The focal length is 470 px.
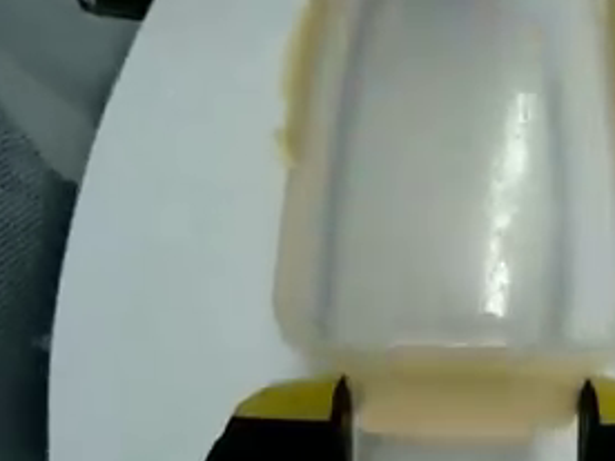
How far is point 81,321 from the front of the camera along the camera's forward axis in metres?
0.234

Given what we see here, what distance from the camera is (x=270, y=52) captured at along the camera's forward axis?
0.244 metres

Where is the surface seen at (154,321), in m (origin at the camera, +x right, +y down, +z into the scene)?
(-0.077, 0.045, 0.223)

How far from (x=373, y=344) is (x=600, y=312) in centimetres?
9.9

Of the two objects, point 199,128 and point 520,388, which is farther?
point 199,128

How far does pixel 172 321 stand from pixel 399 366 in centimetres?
13.5

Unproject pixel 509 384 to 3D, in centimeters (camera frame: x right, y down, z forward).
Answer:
(5.0, 4.2, 11.1)

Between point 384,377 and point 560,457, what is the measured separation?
112 millimetres

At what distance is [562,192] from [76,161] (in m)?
0.280

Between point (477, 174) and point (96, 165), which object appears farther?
point (96, 165)

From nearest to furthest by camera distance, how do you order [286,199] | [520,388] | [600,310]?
[520,388] < [600,310] < [286,199]

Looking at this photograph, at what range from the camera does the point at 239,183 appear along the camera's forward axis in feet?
0.749

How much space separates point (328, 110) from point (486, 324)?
119mm

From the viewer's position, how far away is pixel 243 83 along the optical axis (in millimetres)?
242

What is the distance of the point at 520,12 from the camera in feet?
0.607

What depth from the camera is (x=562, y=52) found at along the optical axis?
0.177m

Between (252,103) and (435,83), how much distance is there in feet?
0.316

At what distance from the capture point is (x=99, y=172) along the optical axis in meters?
0.252

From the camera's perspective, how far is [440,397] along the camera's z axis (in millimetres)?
115

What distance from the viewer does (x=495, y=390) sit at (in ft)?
0.364

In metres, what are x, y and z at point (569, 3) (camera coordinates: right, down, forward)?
(0.120, -0.109, 0.181)

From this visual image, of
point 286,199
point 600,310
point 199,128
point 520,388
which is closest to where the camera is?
point 520,388

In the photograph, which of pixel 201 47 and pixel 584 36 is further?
pixel 201 47
